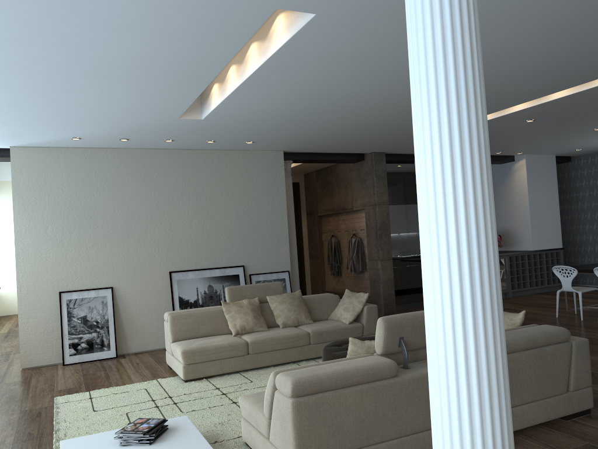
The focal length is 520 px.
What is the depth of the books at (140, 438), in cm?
365.2
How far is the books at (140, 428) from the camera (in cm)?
364.8
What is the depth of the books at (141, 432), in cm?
365.2
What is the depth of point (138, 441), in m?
3.646
